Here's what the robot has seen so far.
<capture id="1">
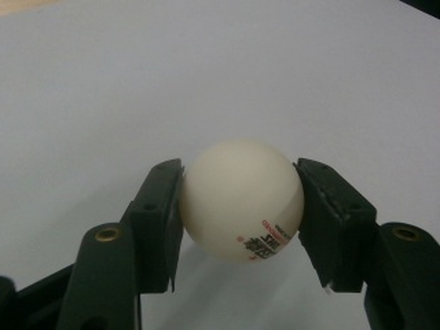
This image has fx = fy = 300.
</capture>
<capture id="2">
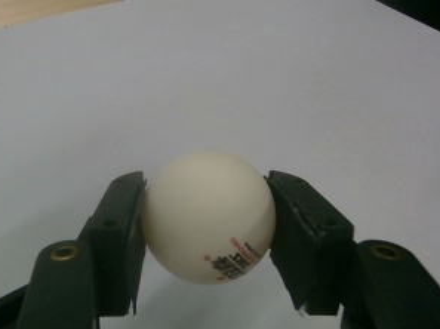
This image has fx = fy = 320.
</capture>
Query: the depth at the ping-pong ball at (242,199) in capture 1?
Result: About 6.9 centimeters
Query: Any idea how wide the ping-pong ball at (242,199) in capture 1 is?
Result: About 3.2 centimeters
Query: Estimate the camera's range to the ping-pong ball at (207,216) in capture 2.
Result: About 6.9 centimeters
